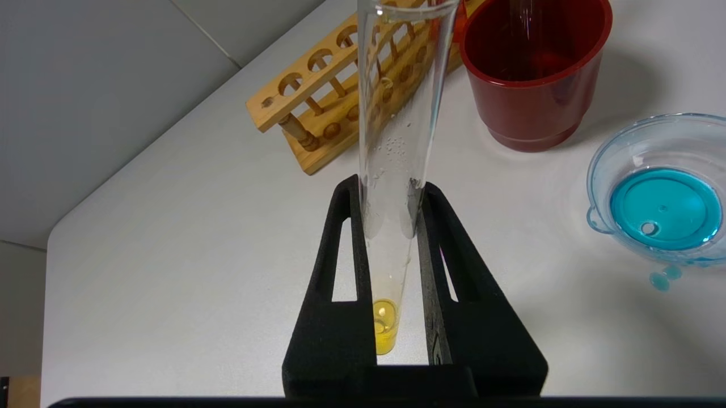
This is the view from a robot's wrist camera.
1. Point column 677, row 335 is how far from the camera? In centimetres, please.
Estimated at 20.6cm.
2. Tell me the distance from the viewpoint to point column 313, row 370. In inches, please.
Roughly 2.6in.
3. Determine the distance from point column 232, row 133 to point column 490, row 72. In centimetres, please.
30.3cm or so.
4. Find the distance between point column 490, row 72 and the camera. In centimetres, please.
Point column 490, row 72 sits about 26.9cm away.
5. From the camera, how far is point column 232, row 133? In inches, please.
It's 17.3in away.
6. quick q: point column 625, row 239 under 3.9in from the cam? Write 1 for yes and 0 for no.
0
